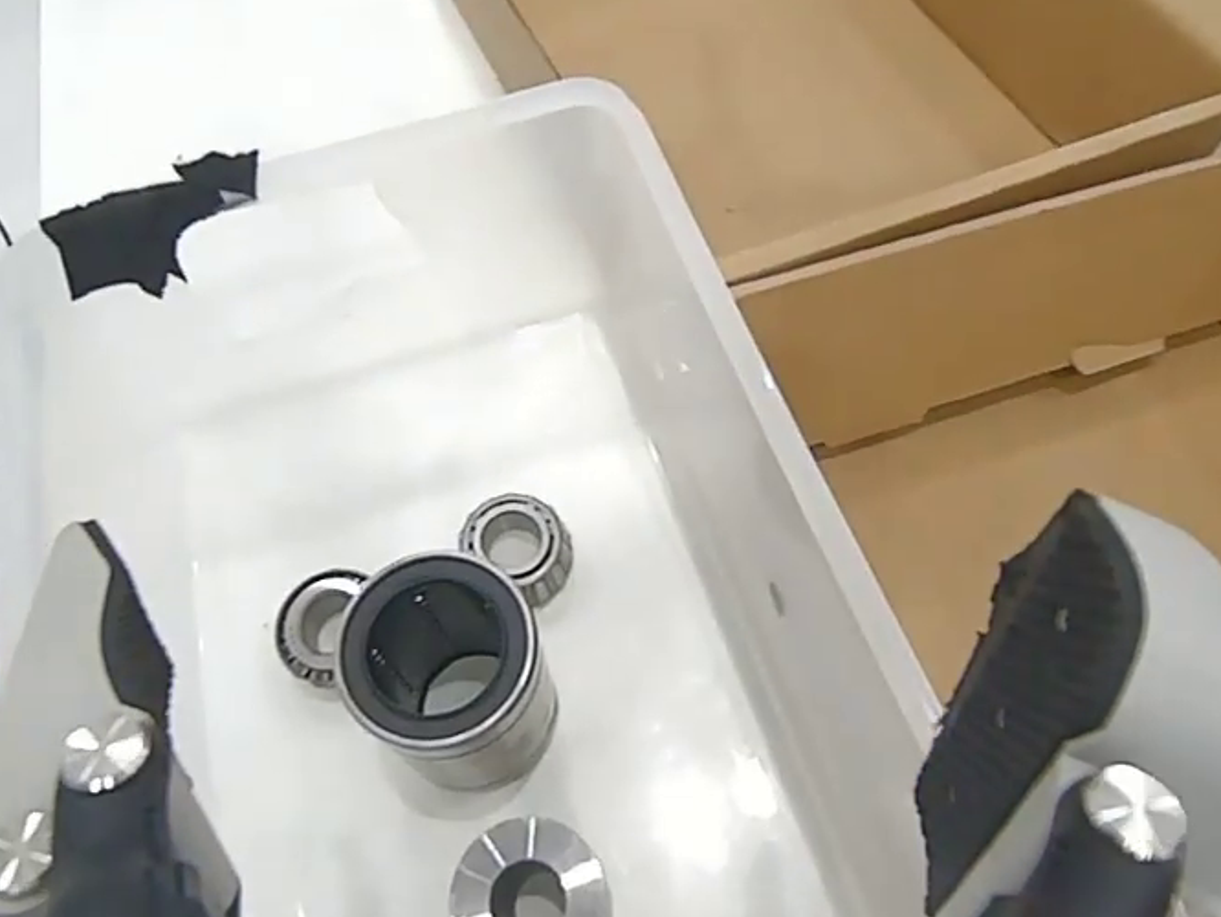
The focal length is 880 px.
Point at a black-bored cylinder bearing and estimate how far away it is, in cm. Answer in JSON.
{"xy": [444, 668], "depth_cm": 25.4}
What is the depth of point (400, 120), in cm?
40.6
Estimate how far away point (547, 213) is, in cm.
29.9
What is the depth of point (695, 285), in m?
0.229
